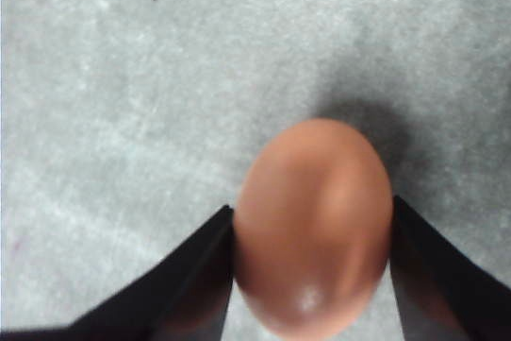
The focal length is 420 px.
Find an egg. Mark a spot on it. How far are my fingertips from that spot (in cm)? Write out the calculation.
Where the fingertips would meet: at (312, 215), depth ≈ 12.3 cm
Egg: at (313, 218), depth ≈ 9.3 cm
Ahead = object depth - fingertip depth = 9.3 - 12.3 = -3.0 cm
Right of the fingertips ≈ 0.0 cm
Down from the fingertips ≈ -0.7 cm
Total distance = √(ahead² + right² + down²) = √((-3.0)² + 0.0² + (-0.7)²) = 3.1 cm
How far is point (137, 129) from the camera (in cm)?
15.5
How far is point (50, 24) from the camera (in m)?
0.165
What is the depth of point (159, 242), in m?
0.151
